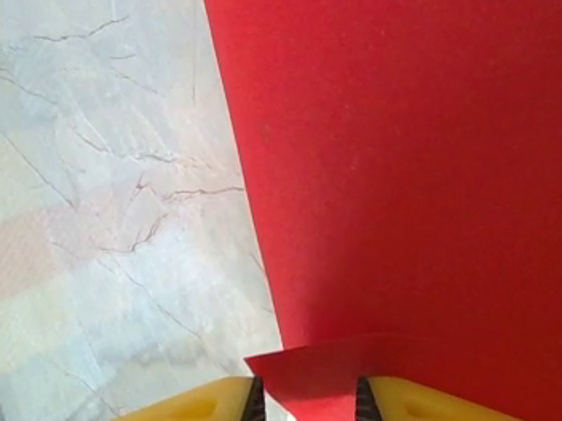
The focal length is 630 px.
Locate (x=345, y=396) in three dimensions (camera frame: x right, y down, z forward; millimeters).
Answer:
(10, 28, 95)

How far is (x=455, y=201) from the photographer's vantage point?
0.230 ft

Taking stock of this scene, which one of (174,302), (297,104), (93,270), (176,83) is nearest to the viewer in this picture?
(297,104)

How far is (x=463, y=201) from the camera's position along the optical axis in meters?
0.069

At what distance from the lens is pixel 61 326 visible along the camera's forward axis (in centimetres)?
20.0

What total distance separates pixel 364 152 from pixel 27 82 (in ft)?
0.356

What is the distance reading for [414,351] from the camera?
82mm

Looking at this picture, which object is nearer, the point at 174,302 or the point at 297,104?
the point at 297,104

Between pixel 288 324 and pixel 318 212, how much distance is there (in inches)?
0.94

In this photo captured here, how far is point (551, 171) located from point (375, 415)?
36mm

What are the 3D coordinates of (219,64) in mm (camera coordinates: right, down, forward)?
(-9, -22, 95)

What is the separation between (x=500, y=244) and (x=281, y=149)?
0.035 metres

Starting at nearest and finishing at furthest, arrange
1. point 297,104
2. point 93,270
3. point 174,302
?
point 297,104 < point 174,302 < point 93,270

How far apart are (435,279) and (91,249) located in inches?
4.16

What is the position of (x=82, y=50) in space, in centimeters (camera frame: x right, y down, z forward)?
(-4.1, -3.3, 12.8)

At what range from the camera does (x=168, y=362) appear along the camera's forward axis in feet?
0.484

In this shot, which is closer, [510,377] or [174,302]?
[510,377]

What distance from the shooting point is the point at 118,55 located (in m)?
0.117

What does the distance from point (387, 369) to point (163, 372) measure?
3.12 inches

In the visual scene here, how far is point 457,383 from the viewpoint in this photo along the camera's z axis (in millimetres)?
79

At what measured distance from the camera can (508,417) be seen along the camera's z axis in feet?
0.246

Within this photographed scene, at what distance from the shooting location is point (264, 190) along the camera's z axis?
0.317 ft

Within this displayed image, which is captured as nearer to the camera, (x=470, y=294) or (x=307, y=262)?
(x=470, y=294)
